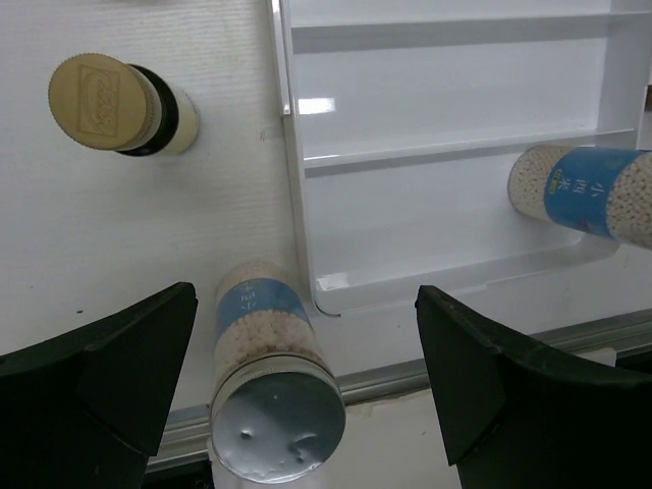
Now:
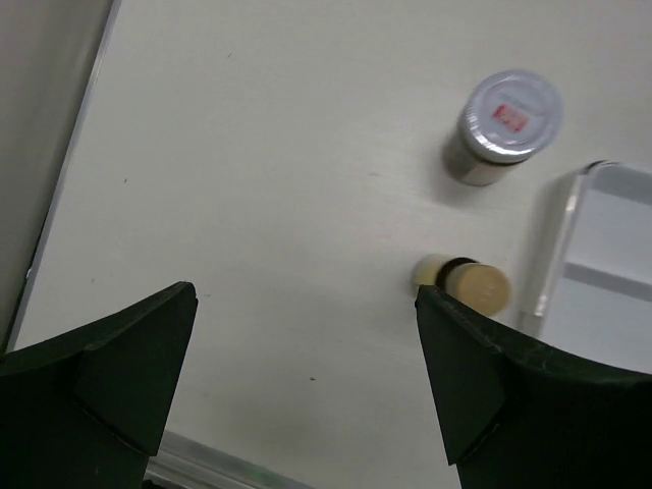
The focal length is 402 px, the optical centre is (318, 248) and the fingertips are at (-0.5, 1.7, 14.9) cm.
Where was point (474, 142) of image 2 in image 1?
out of view
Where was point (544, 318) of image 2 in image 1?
[292, 112]
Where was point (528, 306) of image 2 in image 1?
[280, 107]
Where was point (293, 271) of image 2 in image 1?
out of view
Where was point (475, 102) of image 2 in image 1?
out of view
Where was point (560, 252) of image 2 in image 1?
[281, 17]
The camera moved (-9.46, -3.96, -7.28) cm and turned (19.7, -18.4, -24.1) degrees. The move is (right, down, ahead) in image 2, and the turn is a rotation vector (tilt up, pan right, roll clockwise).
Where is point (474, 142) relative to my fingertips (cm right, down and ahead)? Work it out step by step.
In image 1: out of view, so can't triangulate
Depth ≈ 27.3 cm
Right of the camera = (x - centre x) · depth / focal length = (474 - 318) · 27.3 / 402 = 10.6 cm
Down from the camera = (y - centre y) · depth / focal length = (142 - 248) · 27.3 / 402 = -7.2 cm
Offset = (right, down, depth) - fingertips = (10.6, -7.2, 27.3) - (-0.5, 1.7, 14.9) = (11.1, -8.9, 12.4) cm
Between the fingers? no
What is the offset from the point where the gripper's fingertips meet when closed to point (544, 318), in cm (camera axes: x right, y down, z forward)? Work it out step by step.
In image 1: (292, 112)
Lens distortion: small
Without the rotation = (292, 112) rotated by (-19.7, 18.4, 24.1) degrees = (448, 278)
Shift in x = 448 - 544 = -96 px
Pixels from centre = 448 - 318 = 130 px
Depth = (focal length · move right - pixels from centre · move ahead) / shift = (402 · (-9.46) - 130 · (-7.28)) / (-96) = (-3802.92 - (-946.4)) / (-96) = -2856.52 / (-96) = 29.8 cm
Right of the camera ≈ 17.0 cm
Down from the camera ≈ 5.2 cm
Offset = (right, down, depth) - fingertips = (17.0, 5.2, 29.8) - (-0.5, 1.7, 14.9) = (17.5, 3.5, 14.9) cm
Between the fingers? no
